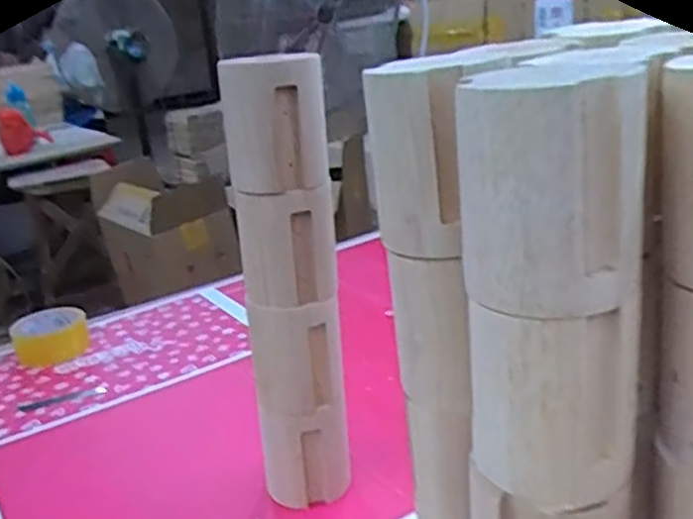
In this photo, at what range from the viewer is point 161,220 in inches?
89.37

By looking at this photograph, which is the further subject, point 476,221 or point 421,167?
point 421,167

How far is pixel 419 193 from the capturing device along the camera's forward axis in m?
0.39

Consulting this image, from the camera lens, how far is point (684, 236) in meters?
0.34

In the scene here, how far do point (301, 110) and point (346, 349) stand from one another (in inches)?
12.84

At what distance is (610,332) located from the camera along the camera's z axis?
327 mm

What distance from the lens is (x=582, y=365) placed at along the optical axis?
325mm

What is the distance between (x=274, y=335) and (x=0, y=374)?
59.3 cm

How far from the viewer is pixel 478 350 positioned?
0.36m

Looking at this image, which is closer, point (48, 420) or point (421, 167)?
point (421, 167)

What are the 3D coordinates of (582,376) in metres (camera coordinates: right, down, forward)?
(0.106, 0.053, 0.327)

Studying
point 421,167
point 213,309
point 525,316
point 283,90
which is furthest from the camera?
point 213,309

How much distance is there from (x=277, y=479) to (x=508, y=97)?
47.0 centimetres

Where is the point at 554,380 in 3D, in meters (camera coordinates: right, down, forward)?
(0.093, 0.054, 0.326)

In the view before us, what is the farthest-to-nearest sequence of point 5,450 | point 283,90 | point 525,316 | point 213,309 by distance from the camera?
1. point 213,309
2. point 5,450
3. point 283,90
4. point 525,316

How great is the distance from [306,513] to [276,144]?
334 millimetres

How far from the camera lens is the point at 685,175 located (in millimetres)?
326

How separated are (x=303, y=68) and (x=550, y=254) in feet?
1.07

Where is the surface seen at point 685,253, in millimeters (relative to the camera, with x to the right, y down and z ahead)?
(156, -3, 337)

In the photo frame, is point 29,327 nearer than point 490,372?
No

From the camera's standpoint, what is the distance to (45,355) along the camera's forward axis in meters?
1.02

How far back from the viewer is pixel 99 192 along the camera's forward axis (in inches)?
108.28

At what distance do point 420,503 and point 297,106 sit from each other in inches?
12.07
